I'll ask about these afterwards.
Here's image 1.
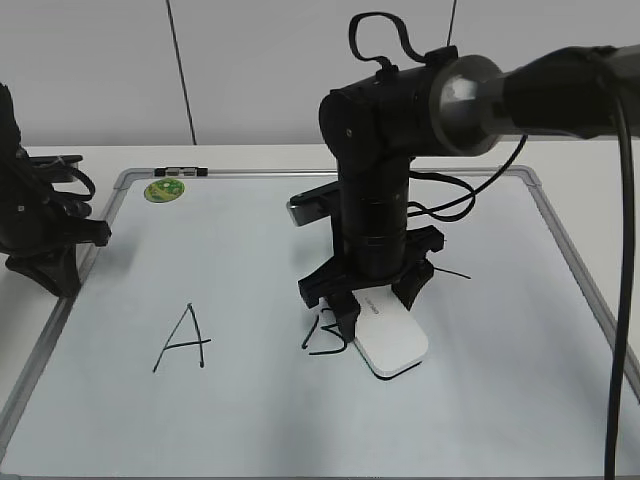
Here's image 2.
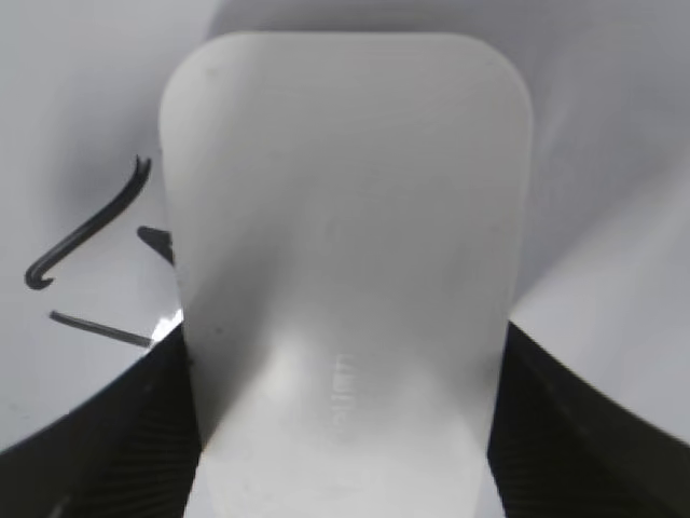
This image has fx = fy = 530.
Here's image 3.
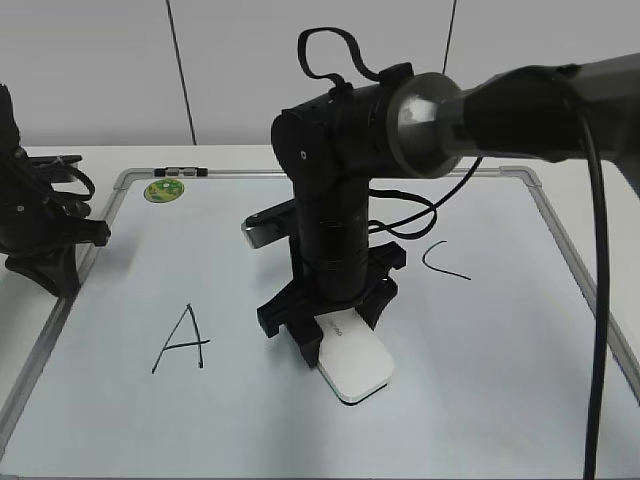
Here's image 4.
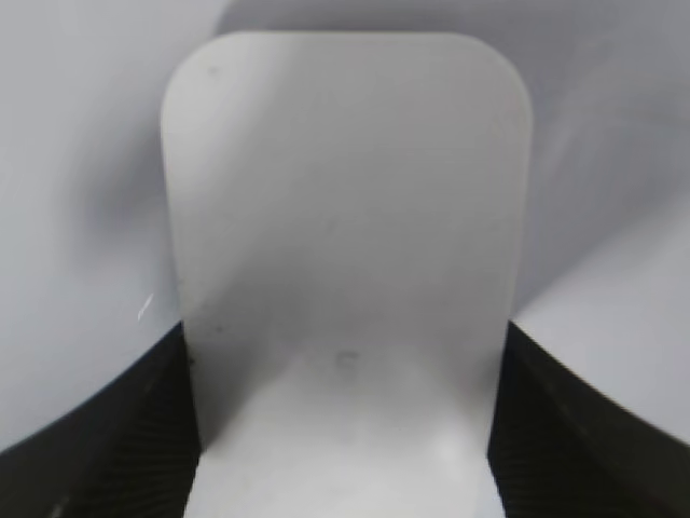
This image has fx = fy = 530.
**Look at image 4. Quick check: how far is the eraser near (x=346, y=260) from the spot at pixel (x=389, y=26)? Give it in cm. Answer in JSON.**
{"answer_cm": 5.7}

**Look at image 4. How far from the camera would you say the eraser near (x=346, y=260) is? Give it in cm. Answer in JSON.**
{"answer_cm": 9.3}

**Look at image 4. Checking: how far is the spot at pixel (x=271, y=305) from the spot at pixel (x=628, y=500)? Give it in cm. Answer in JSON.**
{"answer_cm": 6.1}

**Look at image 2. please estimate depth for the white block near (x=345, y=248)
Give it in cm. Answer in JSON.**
{"answer_cm": 9.6}

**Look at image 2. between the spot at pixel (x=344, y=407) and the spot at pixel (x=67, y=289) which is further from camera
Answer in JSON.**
{"answer": "spot at pixel (x=67, y=289)"}

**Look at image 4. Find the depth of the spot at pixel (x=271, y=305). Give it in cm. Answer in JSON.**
{"answer_cm": 9.6}

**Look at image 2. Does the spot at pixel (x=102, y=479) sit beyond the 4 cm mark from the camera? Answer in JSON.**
{"answer": true}

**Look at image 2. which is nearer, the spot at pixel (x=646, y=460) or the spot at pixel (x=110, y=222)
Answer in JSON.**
{"answer": "spot at pixel (x=646, y=460)"}

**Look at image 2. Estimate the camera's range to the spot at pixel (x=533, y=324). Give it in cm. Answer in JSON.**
{"answer_cm": 15.5}

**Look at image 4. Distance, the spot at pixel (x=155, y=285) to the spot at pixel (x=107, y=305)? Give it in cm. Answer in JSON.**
{"answer_cm": 1.6}

